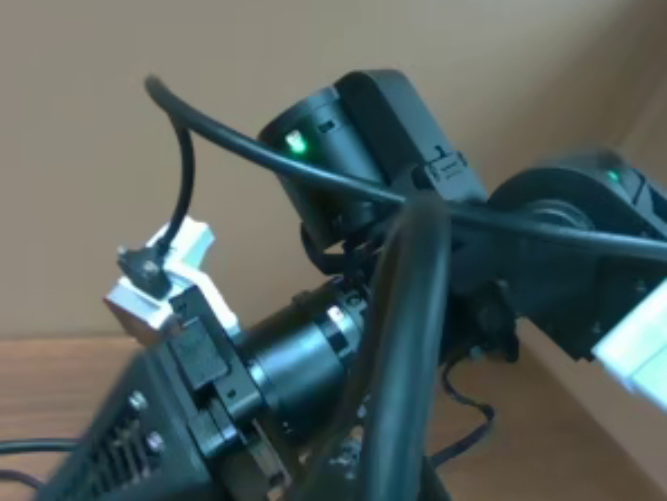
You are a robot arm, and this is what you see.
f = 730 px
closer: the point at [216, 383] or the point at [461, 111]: the point at [216, 383]
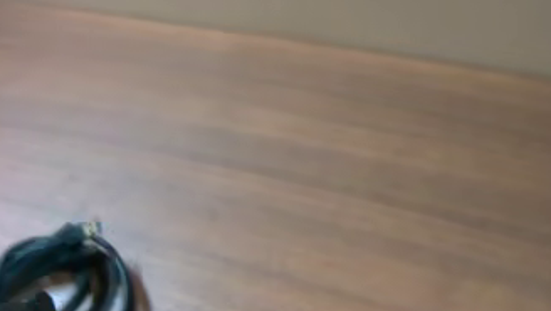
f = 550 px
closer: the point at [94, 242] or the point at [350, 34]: the point at [94, 242]
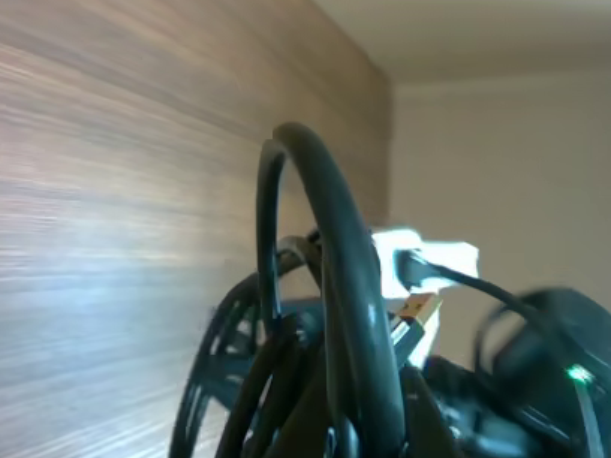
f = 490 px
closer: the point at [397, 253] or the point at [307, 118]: the point at [397, 253]
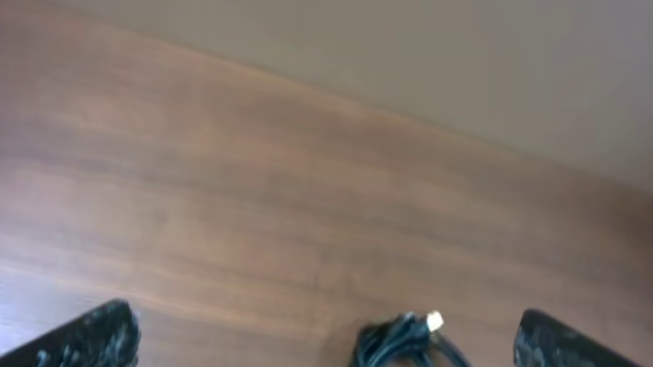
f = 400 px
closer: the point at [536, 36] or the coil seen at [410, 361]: the coil seen at [410, 361]
